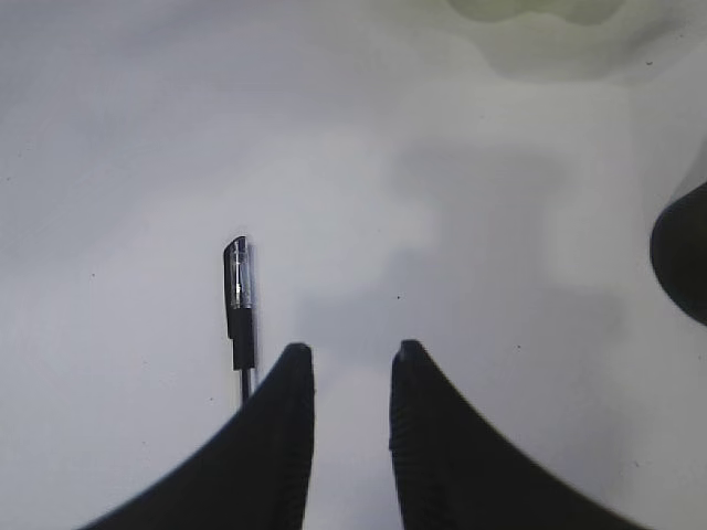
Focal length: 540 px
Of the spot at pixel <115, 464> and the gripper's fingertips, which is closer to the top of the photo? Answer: the gripper's fingertips
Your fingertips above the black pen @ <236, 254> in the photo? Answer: no
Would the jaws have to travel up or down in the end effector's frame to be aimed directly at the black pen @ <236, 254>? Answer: down
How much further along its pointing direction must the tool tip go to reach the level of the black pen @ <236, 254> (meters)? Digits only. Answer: 0.160
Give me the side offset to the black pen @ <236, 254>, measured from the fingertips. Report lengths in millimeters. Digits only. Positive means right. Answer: -57
